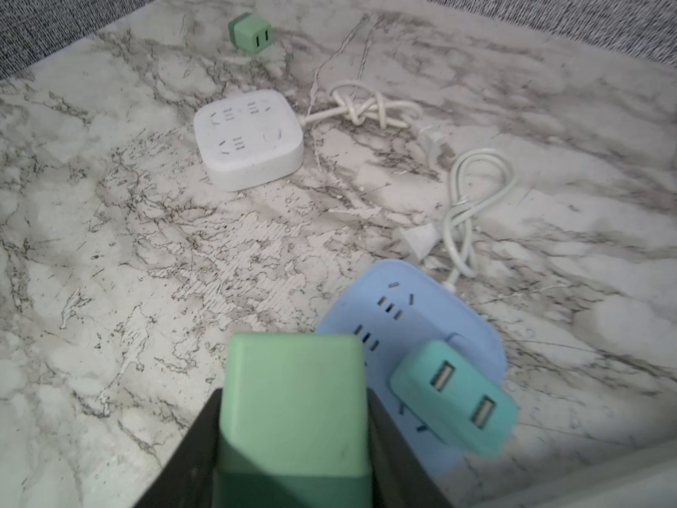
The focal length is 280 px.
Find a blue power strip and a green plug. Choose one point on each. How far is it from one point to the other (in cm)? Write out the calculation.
Blue power strip: at (435, 304), depth ≈ 18.8 cm
Green plug: at (293, 382), depth ≈ 7.8 cm
Gap across the image ≈ 9.3 cm
Depth gap = 18.8 - 7.8 = 11.0 cm
Total distance = √(gap across the image² + depth gap²) = √(9.3² + 11.0²) = 14.4 cm
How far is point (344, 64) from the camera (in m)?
0.394
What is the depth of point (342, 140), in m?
0.319
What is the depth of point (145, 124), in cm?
35.1
